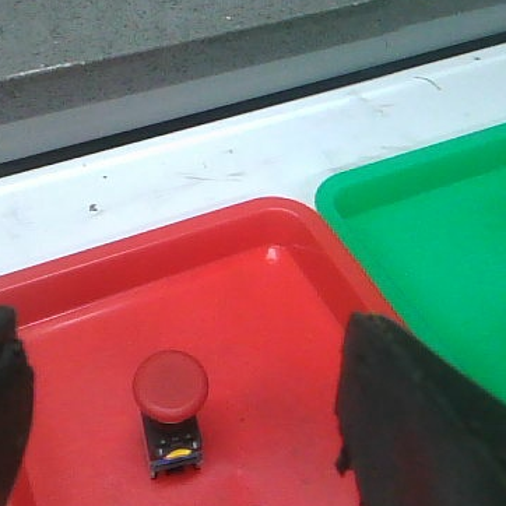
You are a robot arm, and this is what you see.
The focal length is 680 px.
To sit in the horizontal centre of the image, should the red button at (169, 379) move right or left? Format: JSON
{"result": "right"}
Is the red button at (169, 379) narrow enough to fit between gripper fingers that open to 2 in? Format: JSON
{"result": true}
